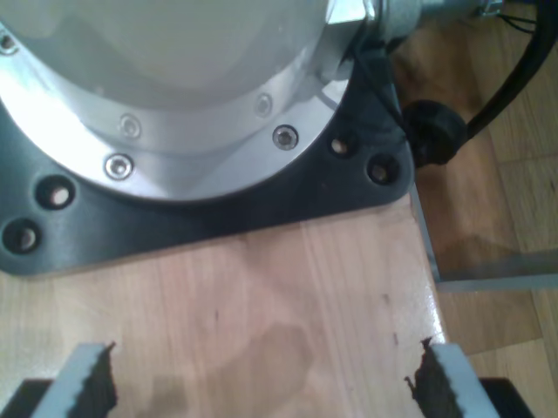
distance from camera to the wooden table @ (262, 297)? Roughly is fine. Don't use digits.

Eighteen centimetres

